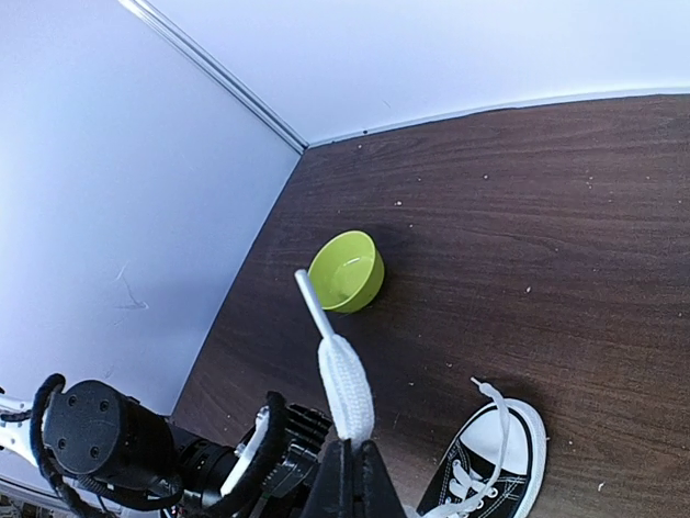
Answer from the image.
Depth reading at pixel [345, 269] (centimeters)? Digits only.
52.0
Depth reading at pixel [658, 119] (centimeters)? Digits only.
31.5
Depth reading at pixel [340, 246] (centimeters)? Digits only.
51.3
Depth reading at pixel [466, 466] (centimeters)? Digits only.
26.2
